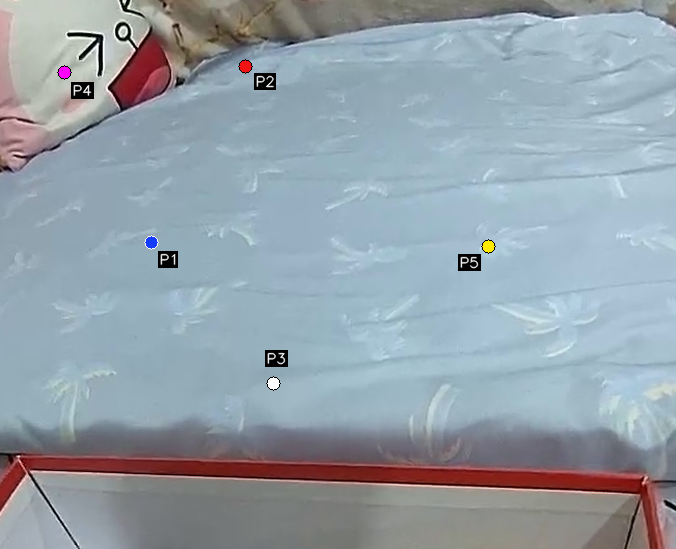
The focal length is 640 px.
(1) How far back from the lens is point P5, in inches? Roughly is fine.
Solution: roughly 14 in
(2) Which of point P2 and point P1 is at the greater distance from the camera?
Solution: point P2
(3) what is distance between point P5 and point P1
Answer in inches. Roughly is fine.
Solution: roughly 9 in
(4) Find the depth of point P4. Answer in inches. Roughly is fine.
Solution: roughly 30 in
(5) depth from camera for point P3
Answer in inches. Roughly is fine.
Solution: roughly 11 in
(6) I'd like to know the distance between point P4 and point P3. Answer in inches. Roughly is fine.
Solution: roughly 27 in
